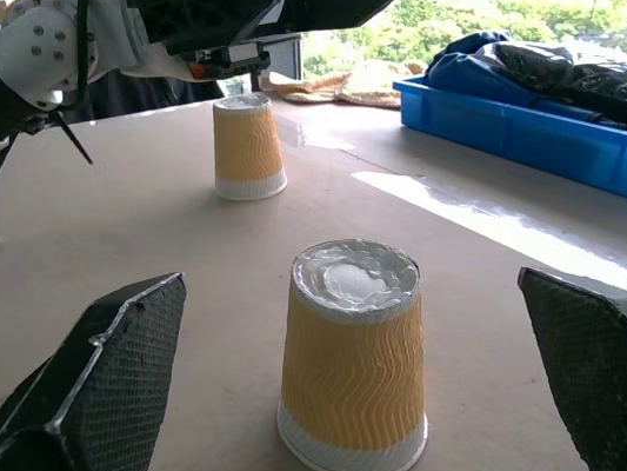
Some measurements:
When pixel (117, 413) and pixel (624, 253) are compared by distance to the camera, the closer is pixel (117, 413).
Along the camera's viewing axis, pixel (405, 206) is 42.0 cm out.
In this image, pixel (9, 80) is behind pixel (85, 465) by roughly 21.5 cm.
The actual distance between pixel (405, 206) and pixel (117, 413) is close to 37.3 cm.
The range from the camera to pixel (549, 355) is 9.0 cm.
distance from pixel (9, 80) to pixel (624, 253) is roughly 43.0 cm
